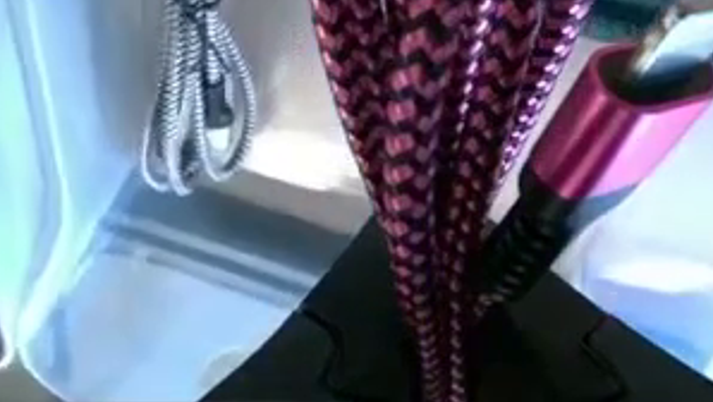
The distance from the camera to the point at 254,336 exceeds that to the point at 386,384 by 0.164 m.
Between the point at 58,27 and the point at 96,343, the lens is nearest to the point at 58,27.
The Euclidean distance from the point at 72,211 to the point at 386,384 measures 0.159 m.
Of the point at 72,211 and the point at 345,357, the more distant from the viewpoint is the point at 72,211.
